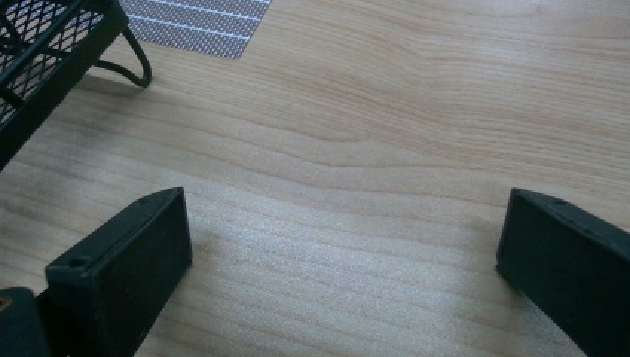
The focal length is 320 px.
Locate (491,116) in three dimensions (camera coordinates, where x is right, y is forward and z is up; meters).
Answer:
(0.066, 0.119, 0.023)

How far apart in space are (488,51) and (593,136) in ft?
0.166

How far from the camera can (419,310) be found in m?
0.090

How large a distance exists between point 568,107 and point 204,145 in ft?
0.447

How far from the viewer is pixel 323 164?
11.1 cm

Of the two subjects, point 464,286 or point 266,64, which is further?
point 266,64

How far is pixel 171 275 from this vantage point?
0.248 ft

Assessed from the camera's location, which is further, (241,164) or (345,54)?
(345,54)

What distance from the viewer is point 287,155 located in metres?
0.112

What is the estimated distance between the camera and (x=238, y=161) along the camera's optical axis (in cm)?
11.2

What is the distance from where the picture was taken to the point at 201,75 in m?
0.130

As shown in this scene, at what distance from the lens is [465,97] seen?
12.3cm

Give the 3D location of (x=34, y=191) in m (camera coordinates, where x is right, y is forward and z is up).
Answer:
(-0.094, 0.108, -0.004)

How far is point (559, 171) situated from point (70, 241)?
0.161 meters

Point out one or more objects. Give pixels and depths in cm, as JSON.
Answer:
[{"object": "basket", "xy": [45, 45], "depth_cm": 8.0}]

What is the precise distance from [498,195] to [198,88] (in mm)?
115

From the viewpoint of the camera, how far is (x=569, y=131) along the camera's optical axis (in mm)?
116

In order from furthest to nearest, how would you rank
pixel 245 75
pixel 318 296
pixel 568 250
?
pixel 245 75
pixel 318 296
pixel 568 250
